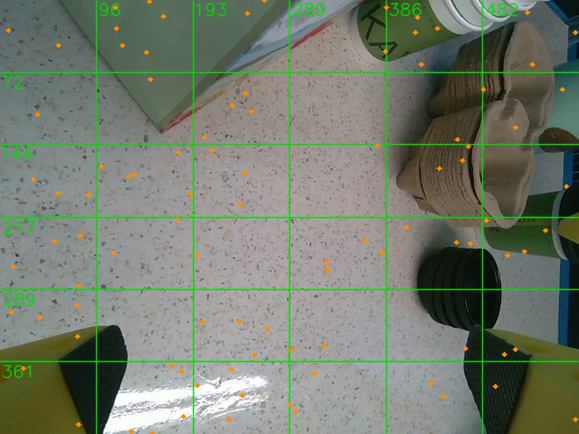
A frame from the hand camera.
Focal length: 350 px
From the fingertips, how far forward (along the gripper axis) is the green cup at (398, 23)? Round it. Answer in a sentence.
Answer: The approach-axis offset between the TCP and the green cup at (398, 23) is 28 cm.
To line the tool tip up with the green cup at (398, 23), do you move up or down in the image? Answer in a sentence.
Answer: To aim directly at the green cup at (398, 23), the end effector must shift, in its own camera frame, up.
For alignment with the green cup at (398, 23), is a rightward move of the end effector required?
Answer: yes
